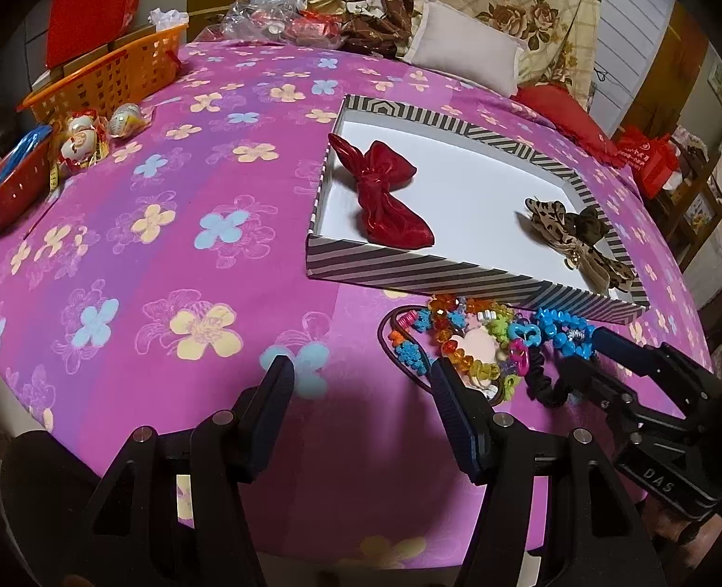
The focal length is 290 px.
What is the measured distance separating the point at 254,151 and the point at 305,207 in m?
0.097

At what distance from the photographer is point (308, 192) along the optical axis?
0.701 ft

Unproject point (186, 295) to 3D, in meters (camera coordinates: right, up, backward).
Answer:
(-0.103, -0.001, -0.149)

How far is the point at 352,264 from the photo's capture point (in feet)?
0.512

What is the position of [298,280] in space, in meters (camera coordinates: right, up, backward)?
(-0.037, 0.008, -0.169)

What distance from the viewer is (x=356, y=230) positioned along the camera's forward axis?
19.6cm

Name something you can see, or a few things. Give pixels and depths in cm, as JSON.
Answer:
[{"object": "pink flowered cloth", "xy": [178, 251], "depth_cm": 16.4}]

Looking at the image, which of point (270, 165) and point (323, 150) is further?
point (323, 150)

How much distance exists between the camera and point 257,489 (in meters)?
0.105

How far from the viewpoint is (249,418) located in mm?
76

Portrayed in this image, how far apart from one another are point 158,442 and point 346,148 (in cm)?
20.3

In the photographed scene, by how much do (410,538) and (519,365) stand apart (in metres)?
0.114

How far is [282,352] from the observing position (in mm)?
144

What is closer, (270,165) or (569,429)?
(569,429)

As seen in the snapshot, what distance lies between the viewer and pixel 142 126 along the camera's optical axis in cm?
23.7

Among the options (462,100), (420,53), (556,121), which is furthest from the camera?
(420,53)

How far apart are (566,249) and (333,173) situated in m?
0.234

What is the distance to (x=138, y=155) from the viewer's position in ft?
0.700
